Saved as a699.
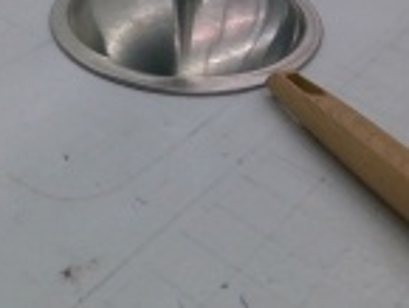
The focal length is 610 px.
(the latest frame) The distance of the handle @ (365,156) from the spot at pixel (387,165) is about 10mm.
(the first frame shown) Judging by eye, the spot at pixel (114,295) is 196mm from the camera.
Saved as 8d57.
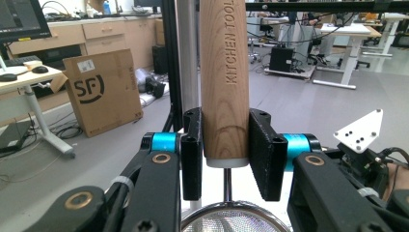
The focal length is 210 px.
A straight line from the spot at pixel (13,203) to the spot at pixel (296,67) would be 3511mm long.
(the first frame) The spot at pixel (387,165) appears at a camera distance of 231mm.
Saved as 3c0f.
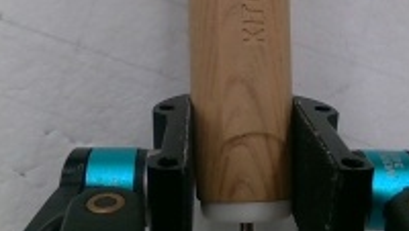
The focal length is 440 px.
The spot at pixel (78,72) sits 117mm from the camera.
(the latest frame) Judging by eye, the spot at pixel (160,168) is 71mm from the camera.
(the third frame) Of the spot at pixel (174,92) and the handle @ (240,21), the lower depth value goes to the handle @ (240,21).
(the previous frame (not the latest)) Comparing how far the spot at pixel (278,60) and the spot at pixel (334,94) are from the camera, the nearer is the spot at pixel (334,94).
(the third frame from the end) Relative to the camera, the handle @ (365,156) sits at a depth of 238mm.
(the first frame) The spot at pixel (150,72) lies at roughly 288mm from the camera.
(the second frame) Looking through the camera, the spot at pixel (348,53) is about 2902mm away.
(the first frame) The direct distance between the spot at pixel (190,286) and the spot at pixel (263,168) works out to 67mm.
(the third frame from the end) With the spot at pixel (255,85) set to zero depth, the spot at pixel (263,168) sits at -41mm.
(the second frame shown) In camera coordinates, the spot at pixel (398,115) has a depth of 2101mm.
